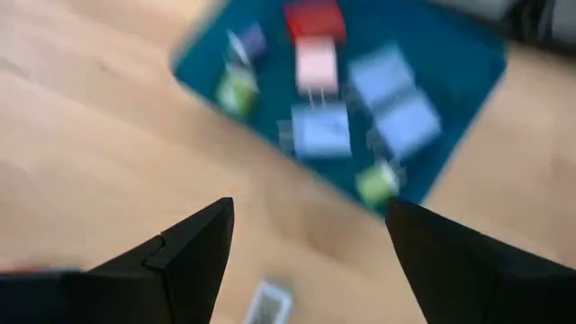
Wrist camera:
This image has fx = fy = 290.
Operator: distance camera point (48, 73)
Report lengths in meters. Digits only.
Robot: 0.350
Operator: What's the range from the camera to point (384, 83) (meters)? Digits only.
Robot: 0.293
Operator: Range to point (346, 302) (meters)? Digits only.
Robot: 0.289
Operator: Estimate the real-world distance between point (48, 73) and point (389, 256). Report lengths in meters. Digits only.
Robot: 0.443
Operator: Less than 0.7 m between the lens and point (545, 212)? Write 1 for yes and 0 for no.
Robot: 1
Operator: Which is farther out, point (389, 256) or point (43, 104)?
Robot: point (43, 104)
